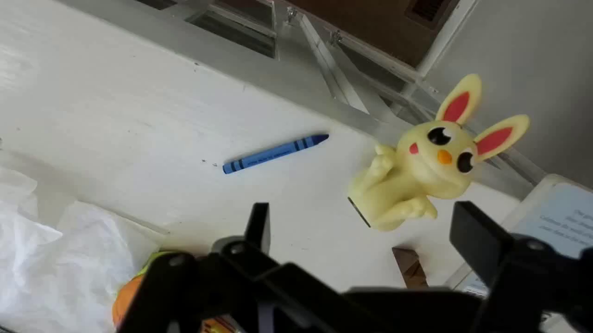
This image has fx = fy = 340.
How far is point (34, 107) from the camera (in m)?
0.235
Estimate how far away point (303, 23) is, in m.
1.008
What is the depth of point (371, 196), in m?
0.249
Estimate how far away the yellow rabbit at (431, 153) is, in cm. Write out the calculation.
True size: about 5.8 cm
Edges: (410, 129), (466, 191)
Apparent size = sqrt((466 - 410)^2 + (191 - 129)^2) = 84 px
Depth = focal length * true size / apparent size = 340 * 5.8 / 84 = 23.5 cm
